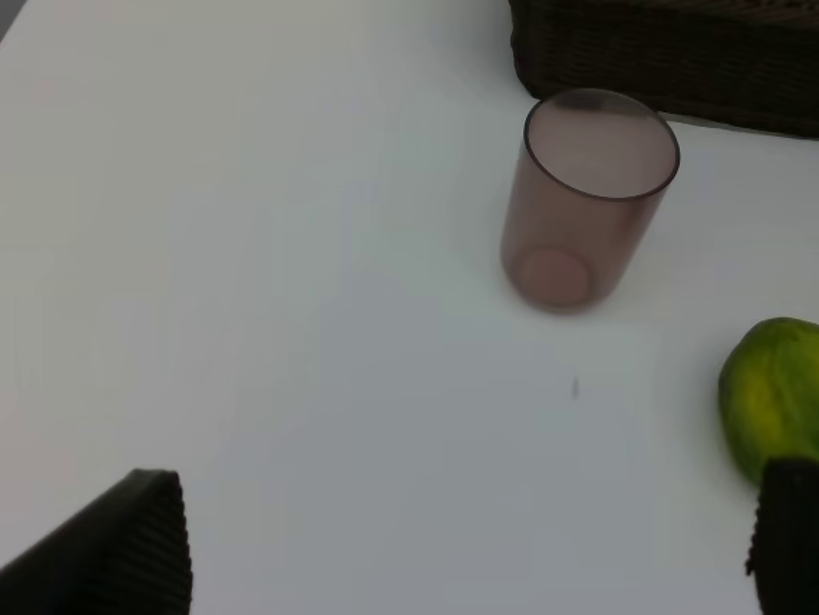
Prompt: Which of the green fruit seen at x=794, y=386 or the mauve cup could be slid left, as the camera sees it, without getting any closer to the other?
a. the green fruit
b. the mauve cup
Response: b

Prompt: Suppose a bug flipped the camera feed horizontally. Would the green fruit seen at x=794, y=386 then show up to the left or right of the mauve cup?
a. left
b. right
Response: a

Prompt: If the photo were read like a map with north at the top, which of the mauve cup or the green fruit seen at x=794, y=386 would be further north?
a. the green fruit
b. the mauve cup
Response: b

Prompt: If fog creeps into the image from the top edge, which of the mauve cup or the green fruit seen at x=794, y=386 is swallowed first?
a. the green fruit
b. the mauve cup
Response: b

